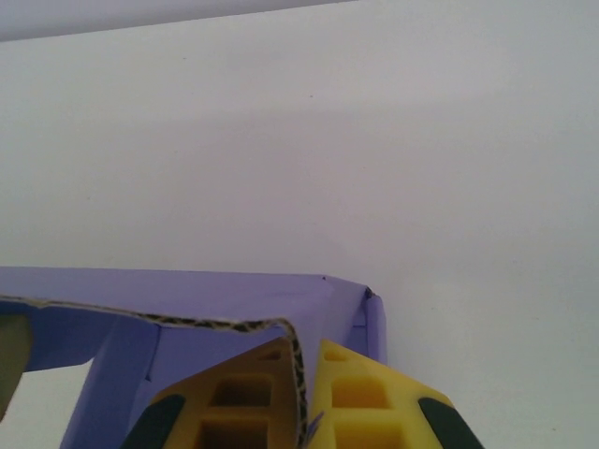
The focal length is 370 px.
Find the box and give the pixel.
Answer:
[188,299]

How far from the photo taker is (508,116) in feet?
0.849

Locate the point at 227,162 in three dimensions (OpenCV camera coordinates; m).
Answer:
(-0.056, -0.047, 0.280)

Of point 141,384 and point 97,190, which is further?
point 97,190

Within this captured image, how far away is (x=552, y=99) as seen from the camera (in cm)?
25.9

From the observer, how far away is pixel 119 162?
0.297 metres

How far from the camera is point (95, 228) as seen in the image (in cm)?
27.5

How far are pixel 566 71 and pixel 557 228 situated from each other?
128 mm

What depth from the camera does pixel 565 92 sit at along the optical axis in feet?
0.851

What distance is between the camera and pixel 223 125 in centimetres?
29.5

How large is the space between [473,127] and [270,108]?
153 mm

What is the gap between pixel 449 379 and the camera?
0.658 ft

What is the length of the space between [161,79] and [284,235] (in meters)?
0.195

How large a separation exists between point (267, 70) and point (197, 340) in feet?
0.732

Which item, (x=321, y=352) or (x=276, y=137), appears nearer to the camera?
(x=321, y=352)

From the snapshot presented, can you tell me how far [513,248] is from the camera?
223mm

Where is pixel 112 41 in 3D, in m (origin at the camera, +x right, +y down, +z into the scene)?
(-0.187, -0.181, 0.359)

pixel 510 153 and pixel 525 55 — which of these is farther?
pixel 525 55
